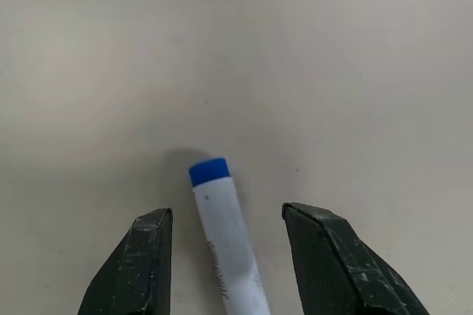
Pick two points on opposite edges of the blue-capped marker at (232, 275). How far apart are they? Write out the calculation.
Physical size ≈ 1.4 cm
Edges: (219, 279), (258, 268)
Apparent size = sqrt((258 - 219)^2 + (279 - 268)^2) = 41 px
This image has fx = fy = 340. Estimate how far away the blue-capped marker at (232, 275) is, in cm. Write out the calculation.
Distance = focal length * physical size / apparent size = 340 * 1.4 / 41 = 11.6 cm
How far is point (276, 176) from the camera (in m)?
0.13
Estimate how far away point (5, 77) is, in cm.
13.3
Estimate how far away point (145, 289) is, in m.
0.07
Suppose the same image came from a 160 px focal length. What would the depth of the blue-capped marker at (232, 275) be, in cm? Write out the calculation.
Distance = focal length * physical size / apparent size = 160 * 1.4 / 41 = 5.5 cm
